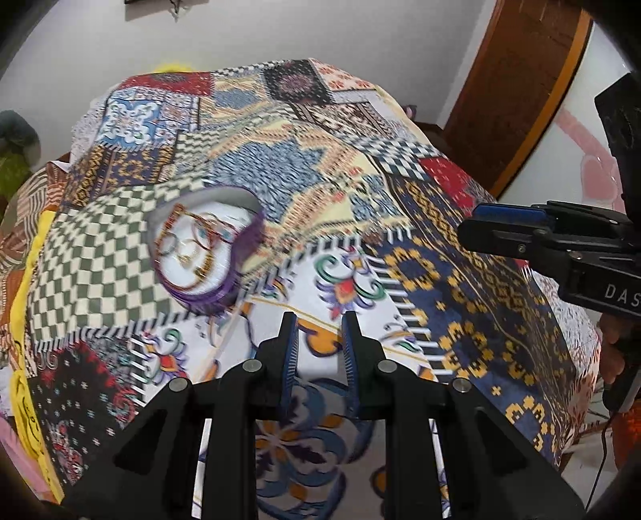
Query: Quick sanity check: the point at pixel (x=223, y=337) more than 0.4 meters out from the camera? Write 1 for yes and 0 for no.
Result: 0
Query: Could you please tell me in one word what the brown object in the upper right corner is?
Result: Door
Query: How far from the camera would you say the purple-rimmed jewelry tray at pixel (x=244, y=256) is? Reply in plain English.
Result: The purple-rimmed jewelry tray at pixel (x=244, y=256) lies at roughly 0.187 meters from the camera.
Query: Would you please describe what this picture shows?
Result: A black two-jawed gripper reaches toward a table covered with a colorful patchwork-patterned cloth, on which sits a purple-rimmed container holding bracelets and other jewelry.
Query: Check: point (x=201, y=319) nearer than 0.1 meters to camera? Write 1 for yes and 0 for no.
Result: 0
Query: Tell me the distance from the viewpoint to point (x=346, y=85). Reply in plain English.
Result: The distance from the camera to point (x=346, y=85) is 0.521 meters.
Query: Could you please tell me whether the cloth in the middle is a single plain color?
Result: No, it's multicolored and patterned.
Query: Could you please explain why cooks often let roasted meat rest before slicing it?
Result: Resting helps the meat hold on to its juices when it is cut.
